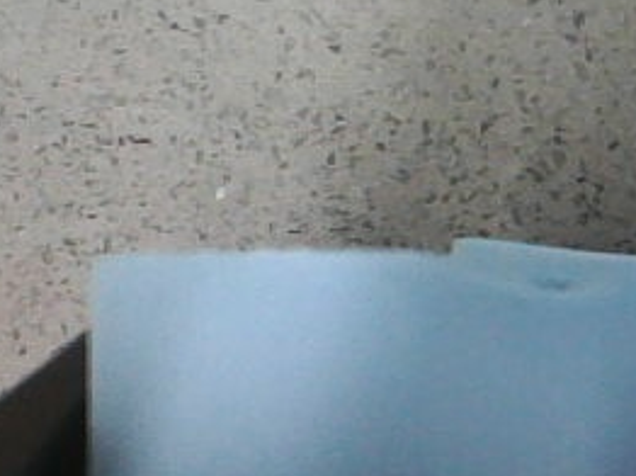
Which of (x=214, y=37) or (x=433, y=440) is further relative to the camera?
(x=214, y=37)

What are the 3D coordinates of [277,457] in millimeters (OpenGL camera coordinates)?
(-3, -16, -93)

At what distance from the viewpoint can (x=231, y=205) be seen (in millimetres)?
251

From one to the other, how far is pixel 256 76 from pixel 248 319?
163 millimetres

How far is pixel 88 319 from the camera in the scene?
10.37 inches

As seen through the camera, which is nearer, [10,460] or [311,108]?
[10,460]

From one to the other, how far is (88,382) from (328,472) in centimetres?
2.0

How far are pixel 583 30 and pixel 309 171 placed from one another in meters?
0.06

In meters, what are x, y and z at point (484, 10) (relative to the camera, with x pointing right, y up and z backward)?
(0.032, 0.045, -0.231)

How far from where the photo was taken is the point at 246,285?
95 millimetres

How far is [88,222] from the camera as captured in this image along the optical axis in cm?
26.7

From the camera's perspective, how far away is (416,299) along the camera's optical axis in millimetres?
93

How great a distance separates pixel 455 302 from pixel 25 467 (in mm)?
32

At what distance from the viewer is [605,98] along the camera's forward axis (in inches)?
8.57

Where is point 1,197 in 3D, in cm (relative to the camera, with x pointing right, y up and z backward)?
(-6.9, 0.9, -27.8)

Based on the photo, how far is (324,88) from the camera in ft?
0.80

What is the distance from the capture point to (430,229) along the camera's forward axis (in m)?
0.23

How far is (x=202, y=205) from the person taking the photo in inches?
10.02

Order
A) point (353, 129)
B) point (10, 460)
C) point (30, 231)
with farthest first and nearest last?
point (30, 231) → point (353, 129) → point (10, 460)

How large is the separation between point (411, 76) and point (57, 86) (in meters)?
0.09

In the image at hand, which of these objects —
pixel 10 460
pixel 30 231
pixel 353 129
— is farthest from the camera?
pixel 30 231
